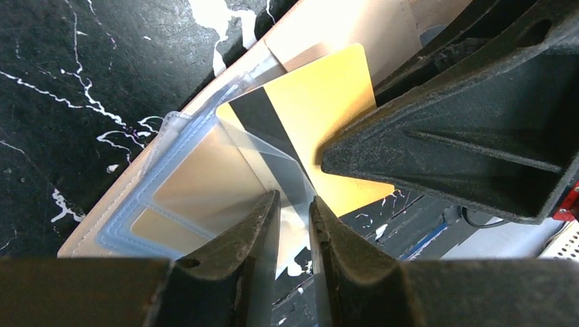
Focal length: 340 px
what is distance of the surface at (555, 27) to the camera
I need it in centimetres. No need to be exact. 8 cm
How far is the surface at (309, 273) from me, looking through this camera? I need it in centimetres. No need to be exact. 22 cm
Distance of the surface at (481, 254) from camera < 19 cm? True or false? false
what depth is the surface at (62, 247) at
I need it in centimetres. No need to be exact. 12 cm
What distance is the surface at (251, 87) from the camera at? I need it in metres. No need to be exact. 0.12 m
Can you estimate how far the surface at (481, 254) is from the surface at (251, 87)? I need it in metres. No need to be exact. 0.44 m
